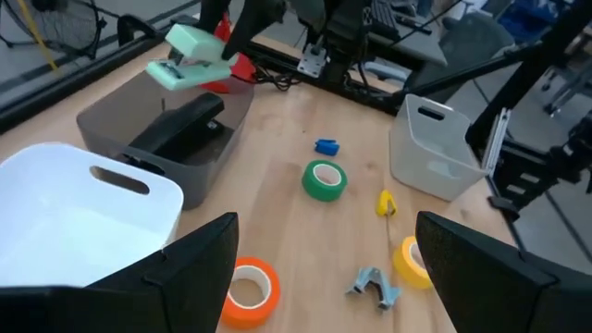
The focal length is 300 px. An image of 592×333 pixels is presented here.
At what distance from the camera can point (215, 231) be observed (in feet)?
0.29

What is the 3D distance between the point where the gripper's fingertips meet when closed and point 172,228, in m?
0.19

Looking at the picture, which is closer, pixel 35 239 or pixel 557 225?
pixel 35 239

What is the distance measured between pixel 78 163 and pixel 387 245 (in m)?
0.36

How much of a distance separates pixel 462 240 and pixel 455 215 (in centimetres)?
46.5

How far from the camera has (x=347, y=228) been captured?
0.40 metres

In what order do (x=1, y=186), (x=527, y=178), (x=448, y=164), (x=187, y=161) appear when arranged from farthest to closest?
(x=527, y=178) → (x=448, y=164) → (x=187, y=161) → (x=1, y=186)

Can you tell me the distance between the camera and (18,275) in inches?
9.81

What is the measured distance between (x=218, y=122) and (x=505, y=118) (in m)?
0.59

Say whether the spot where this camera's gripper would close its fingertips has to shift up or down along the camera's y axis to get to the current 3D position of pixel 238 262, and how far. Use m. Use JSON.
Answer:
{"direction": "down", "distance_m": 0.072}

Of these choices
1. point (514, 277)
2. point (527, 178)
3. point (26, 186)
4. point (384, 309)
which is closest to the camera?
point (514, 277)

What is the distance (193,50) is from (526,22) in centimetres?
508.3

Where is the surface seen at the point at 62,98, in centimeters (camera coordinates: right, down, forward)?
(-32.5, -9.8, 40.8)

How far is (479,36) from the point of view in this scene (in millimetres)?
1303

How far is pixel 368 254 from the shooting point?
379 mm

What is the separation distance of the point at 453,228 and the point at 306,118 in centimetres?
49.4

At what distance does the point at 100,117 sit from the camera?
31.4cm

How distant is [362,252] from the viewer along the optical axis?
0.38 metres

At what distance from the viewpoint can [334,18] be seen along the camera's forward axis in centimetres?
58.8

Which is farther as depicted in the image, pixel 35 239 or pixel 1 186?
pixel 35 239

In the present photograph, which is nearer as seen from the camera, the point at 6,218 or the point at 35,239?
the point at 6,218

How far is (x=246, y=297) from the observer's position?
29.3cm

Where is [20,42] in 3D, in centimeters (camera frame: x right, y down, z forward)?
(-171.4, -78.7, 183.4)

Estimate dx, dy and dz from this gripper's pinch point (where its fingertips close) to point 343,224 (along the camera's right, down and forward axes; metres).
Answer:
(0.051, 0.055, 0.295)

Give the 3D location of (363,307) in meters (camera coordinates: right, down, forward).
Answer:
(0.071, 0.150, 0.324)

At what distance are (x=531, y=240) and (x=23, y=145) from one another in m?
2.55

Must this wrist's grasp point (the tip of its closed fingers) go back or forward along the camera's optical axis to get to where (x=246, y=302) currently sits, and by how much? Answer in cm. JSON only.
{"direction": "forward", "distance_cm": 18.1}
